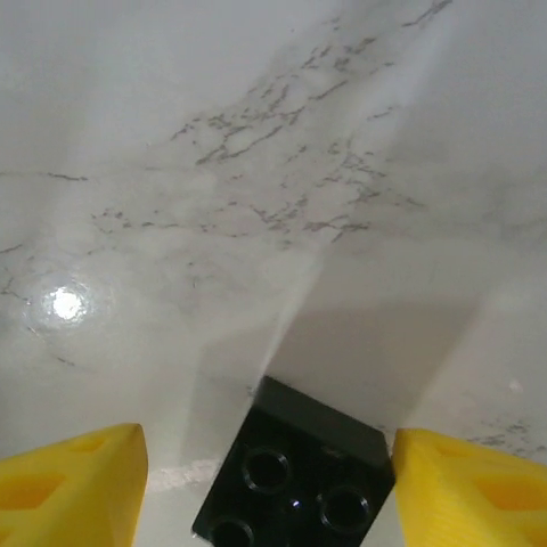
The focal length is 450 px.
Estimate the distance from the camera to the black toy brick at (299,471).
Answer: around 3 inches
